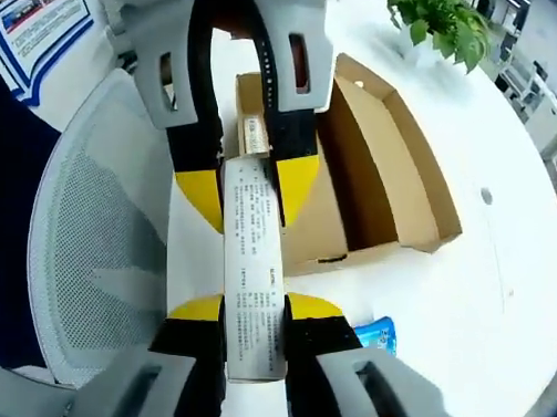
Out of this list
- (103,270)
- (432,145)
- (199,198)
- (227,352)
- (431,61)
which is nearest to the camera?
(227,352)

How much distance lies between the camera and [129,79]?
279mm

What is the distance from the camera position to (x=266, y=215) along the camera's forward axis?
0.117m

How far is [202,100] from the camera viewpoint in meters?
0.090

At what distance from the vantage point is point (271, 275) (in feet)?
0.346

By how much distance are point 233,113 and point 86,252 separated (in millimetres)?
335

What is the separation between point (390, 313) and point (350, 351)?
25.9 centimetres

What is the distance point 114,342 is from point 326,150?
0.400m

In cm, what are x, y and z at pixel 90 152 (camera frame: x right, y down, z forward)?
(-24.7, -7.2, 22.7)

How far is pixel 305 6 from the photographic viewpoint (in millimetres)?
67

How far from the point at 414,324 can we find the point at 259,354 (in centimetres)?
27.7

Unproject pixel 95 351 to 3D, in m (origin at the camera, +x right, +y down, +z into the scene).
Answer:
(-0.185, 0.158, 0.154)

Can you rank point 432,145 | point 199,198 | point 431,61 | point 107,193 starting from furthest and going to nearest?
1. point 431,61
2. point 432,145
3. point 107,193
4. point 199,198

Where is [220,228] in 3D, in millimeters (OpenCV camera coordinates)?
(-32, 11, 126)

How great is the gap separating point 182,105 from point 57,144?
0.848 feet

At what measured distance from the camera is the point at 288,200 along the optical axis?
12.3 cm

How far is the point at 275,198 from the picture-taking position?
12.1 cm

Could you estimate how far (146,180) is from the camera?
0.324 meters

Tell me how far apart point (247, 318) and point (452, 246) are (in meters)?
0.363

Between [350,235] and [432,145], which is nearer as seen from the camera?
[350,235]

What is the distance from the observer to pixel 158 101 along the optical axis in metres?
0.083

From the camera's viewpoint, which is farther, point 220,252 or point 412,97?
point 412,97

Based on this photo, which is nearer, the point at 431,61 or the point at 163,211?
the point at 163,211
